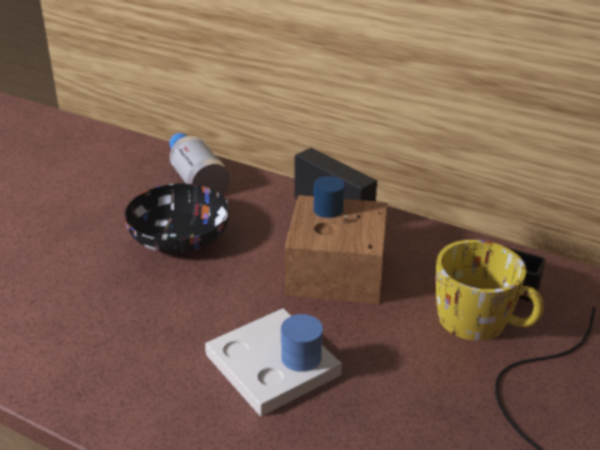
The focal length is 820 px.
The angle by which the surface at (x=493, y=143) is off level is 90 deg.
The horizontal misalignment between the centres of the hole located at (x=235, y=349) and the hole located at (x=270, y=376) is 5.4 centimetres.
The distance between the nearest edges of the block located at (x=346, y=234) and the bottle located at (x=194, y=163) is 14.5 centimetres.
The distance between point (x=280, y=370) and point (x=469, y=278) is 25.8 centimetres.
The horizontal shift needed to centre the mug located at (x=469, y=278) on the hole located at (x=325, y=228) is 18.2 centimetres.
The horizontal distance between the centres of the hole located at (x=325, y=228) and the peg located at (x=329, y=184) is 4.0 centimetres.
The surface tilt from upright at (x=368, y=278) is 0 deg.
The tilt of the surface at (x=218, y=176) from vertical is 0 deg.
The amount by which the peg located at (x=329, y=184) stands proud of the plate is 3.6 centimetres.
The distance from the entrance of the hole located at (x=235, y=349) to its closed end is 0.3 centimetres.
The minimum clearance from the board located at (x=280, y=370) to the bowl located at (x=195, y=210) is 14.6 centimetres.
